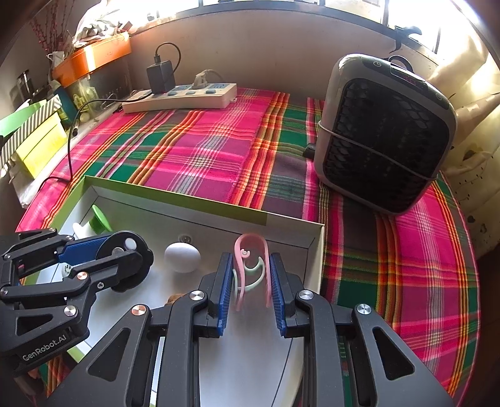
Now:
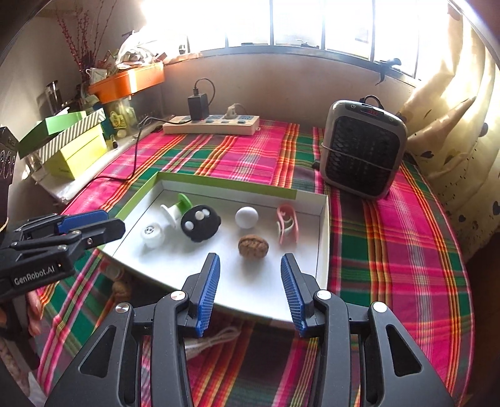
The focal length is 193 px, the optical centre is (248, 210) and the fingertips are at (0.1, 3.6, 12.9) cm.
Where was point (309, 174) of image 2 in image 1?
[298, 167]
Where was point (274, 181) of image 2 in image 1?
[242, 180]
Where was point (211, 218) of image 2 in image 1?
[139, 254]
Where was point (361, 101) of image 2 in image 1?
[386, 61]
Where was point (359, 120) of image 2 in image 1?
[387, 88]
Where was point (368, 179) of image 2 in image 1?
[390, 186]
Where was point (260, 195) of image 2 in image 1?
[212, 215]
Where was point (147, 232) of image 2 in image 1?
[67, 270]
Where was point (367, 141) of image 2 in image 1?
[396, 127]
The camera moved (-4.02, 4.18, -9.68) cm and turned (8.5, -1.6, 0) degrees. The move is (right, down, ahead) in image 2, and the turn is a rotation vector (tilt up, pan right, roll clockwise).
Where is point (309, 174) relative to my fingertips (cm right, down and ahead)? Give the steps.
In image 1: (298, 167)
Lens distortion: small
Corrected for the turn = (298, 167) rotated by (-8.5, 1.6, 0) degrees = (303, 196)
Parallax in y = 196 - 174 = 22 px
Pixels from centre = 196 - 210 = -14 px
Depth = (focal length · move down - pixels from centre · move ahead) / parallax = (193 · 4.18 - (-14) · (-9.68)) / 22 = (806.74 - 135.52) / 22 = 671.22 / 22 = 30.5 cm
Right of the camera ≈ 10.2 cm
Down from the camera ≈ -5.9 cm
From the fingertips = (right, down, depth) - fingertips = (10.2, -5.9, 30.5) - (0.1, 3.6, 12.9) = (10.1, -9.5, 17.6) cm
Between the fingers? no
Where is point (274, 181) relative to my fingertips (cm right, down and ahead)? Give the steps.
In image 1: (242, 180)
Lens distortion: small
Corrected for the turn = (242, 180) rotated by (-8.5, 1.6, 0) degrees = (247, 209)
Parallax in y = 209 - 181 = 28 px
Pixels from centre = 209 - 210 = -1 px
Depth = (focal length · move down - pixels from centre · move ahead) / parallax = (193 · 4.18 - (-1) · (-9.68)) / 28 = (806.74 - 9.68) / 28 = 797.06 / 28 = 28.5 cm
Right of the camera ≈ 4.0 cm
Down from the camera ≈ -4.3 cm
From the fingertips = (right, down, depth) - fingertips = (4.0, -4.3, 28.5) - (0.1, 3.6, 12.9) = (3.9, -7.9, 15.6) cm
Between the fingers? no
